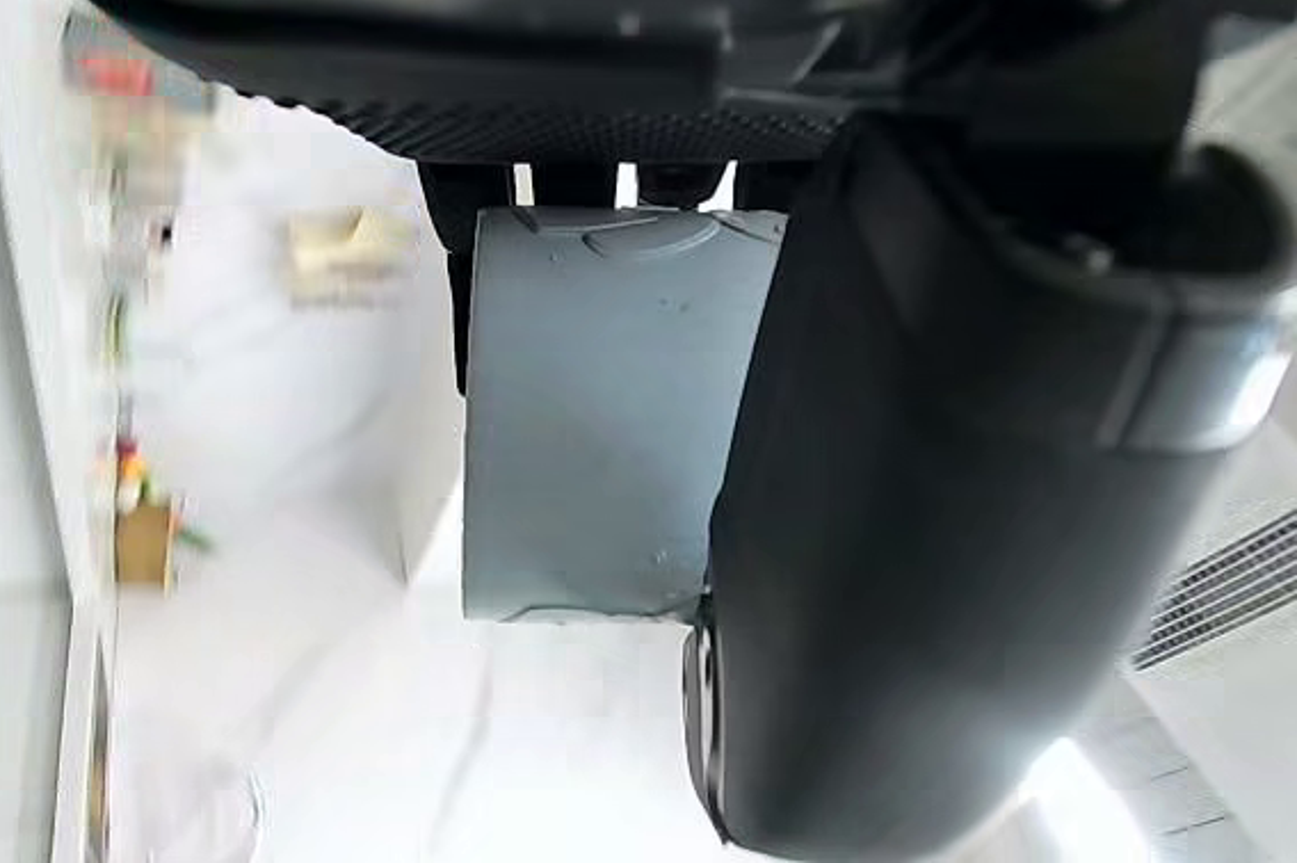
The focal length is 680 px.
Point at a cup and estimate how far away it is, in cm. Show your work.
Pixel: (599, 418)
Endpoints: (609, 616), (629, 210)
Apparent size = √((629 - 609)² + (616 - 210)²) = 406 px
True size ≈ 6.4 cm
Depth = focal length × true size / apparent size = 680 × 6.4 / 406 = 10.7 cm
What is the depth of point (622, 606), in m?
0.107
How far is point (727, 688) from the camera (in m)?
0.076
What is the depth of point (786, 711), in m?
0.065
